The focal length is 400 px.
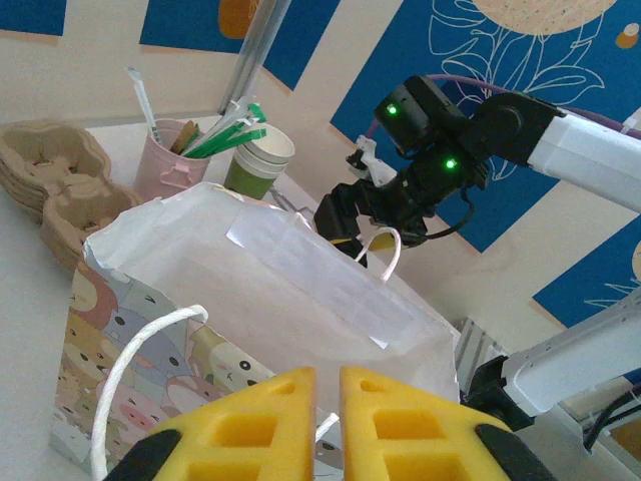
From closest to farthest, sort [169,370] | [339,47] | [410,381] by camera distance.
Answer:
[169,370]
[410,381]
[339,47]

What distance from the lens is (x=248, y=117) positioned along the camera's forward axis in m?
0.519

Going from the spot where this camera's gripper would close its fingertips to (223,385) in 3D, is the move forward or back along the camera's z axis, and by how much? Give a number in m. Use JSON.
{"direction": "forward", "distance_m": 0.104}

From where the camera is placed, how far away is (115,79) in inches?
26.52

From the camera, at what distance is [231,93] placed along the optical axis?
3.023 ft

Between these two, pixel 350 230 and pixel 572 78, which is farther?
pixel 572 78

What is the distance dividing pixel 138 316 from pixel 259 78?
2.673 feet

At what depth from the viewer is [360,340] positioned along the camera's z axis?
308mm

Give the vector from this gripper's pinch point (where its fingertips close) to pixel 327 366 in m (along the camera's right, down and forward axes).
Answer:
(0.003, 0.067, 0.225)

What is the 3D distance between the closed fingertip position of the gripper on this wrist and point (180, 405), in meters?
0.163

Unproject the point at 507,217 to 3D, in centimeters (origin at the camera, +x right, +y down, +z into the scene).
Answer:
(34.7, -4.1, 73.2)

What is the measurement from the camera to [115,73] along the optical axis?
664mm

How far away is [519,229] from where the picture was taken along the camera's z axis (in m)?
0.728

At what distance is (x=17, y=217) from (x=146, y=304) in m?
0.400

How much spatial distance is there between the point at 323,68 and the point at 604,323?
0.674 metres

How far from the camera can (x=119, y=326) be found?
0.207m

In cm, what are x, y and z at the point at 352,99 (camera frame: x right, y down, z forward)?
(6.4, -28.9, 81.1)

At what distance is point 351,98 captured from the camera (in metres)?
0.812

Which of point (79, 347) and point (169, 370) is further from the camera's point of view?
point (79, 347)

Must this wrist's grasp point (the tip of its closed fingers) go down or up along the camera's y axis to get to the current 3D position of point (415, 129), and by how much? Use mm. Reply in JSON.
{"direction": "up", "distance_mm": 150}

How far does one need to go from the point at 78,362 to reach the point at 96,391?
2.5 cm

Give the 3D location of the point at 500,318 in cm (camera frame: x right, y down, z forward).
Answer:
(36.5, 15.9, 79.9)

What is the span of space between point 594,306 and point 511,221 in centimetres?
20.9

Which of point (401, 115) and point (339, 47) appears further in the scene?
point (339, 47)

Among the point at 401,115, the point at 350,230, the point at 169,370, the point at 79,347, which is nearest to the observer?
the point at 169,370

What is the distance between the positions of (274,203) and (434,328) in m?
0.525

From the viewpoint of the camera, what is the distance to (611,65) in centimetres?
59.5
